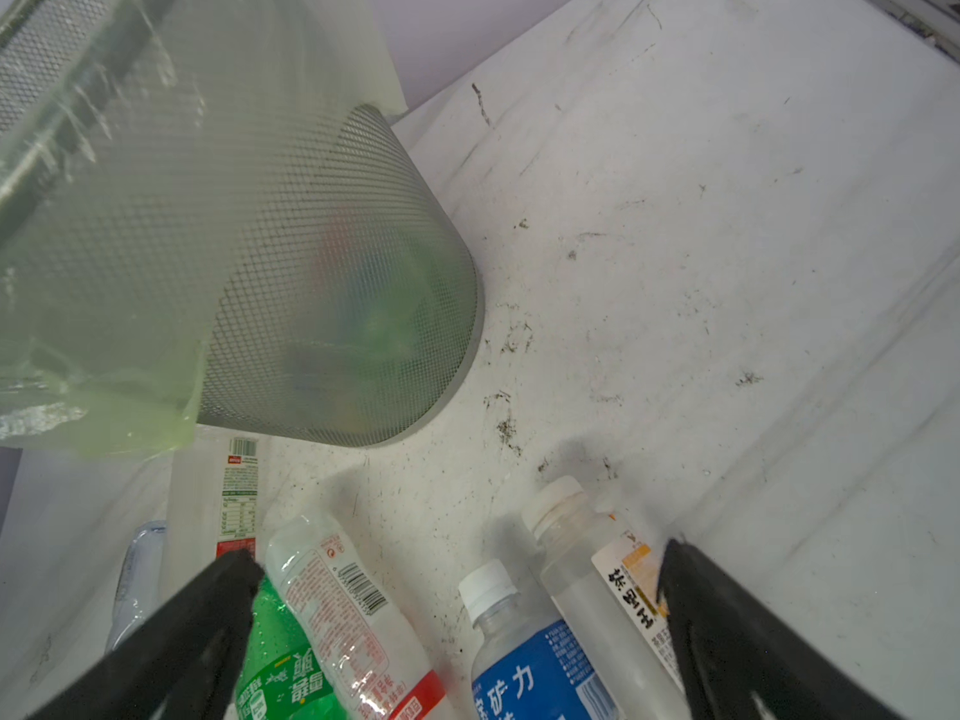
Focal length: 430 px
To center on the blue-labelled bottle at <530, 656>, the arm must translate right.
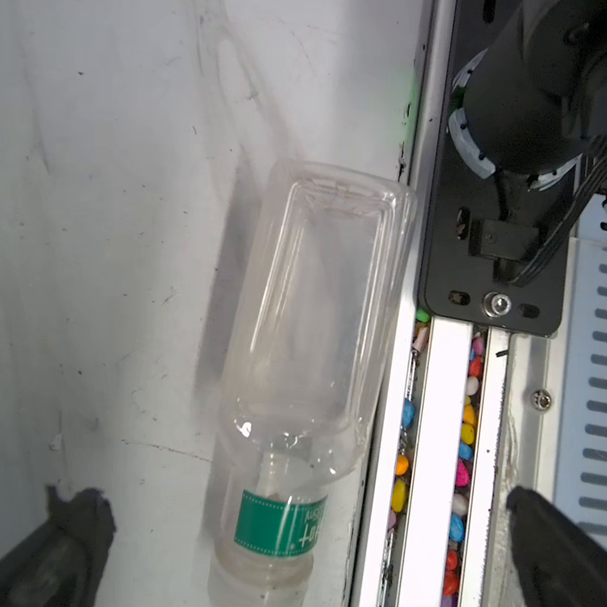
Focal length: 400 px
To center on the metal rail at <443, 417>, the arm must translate right.
